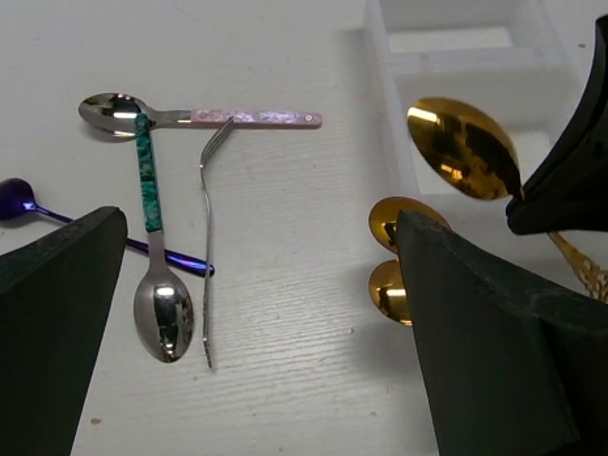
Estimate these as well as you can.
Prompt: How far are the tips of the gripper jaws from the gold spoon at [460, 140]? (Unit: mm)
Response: About 146 mm.

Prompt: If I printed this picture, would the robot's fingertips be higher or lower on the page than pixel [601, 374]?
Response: Higher.

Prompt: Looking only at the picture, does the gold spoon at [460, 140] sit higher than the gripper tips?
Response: Yes.

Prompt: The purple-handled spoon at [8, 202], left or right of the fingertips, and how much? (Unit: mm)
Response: 215 mm to the left.

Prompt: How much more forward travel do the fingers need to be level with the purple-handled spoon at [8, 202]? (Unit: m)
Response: About 0.155 m.

